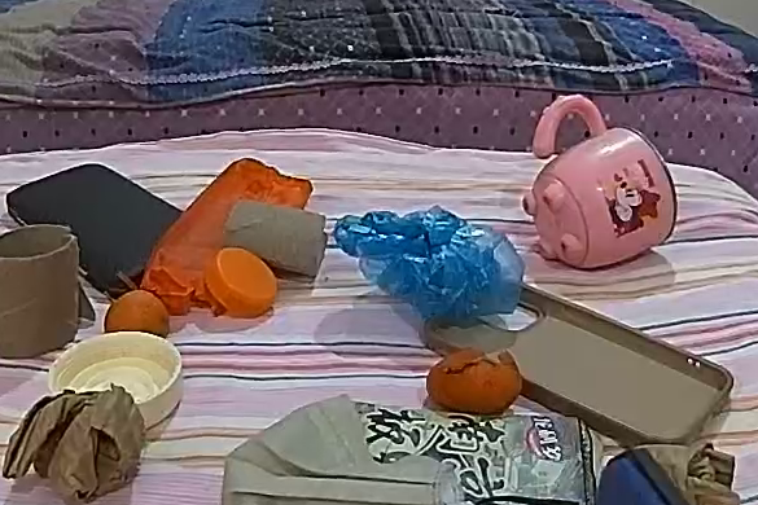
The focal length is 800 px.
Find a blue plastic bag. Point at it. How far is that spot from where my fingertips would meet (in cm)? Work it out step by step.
Where the fingertips would meet: pixel (262, 447), depth ≈ 13.1 cm
Blue plastic bag: pixel (455, 271), depth ≈ 38.7 cm
Ahead = object depth - fingertip depth = 38.7 - 13.1 = 25.6 cm
Right of the fingertips ≈ 9.4 cm
Down from the fingertips ≈ -1.9 cm
Straight-line distance = √(ahead² + right² + down²) = √(25.6² + 9.4² + (-1.9)²) = 27.3 cm
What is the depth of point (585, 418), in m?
0.323
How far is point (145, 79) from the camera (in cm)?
104.4
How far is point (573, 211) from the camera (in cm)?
43.7
